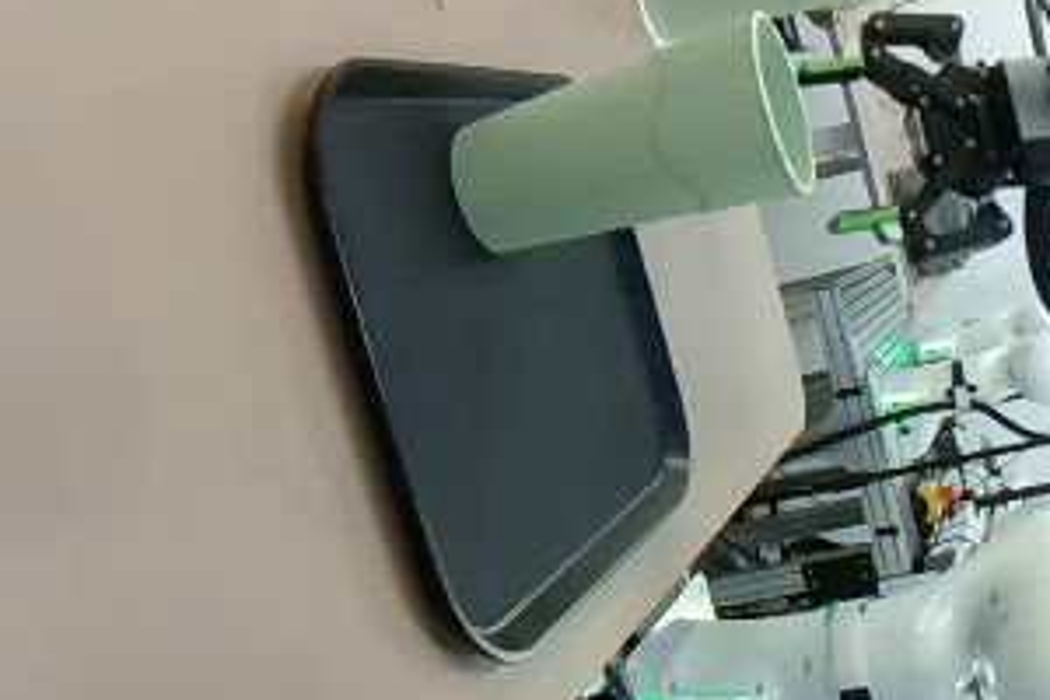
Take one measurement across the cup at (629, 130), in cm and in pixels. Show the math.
True size ≈ 16.1 cm
Endpoints: (453, 166), (800, 97)
Size in pixels = √((800 - 453)² + (166 - 97)²) = 354 px
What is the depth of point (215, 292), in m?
0.396
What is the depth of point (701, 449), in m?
0.879
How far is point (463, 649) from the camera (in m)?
0.517
